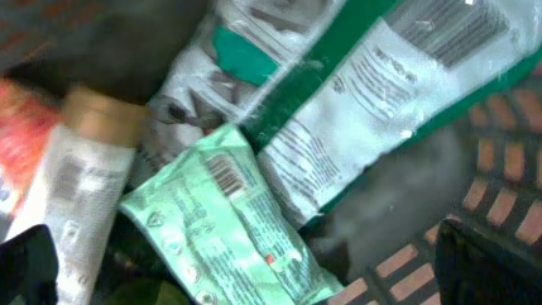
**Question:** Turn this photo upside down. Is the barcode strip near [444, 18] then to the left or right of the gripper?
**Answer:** left

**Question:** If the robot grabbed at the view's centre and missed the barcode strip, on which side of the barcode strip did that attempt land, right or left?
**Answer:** left

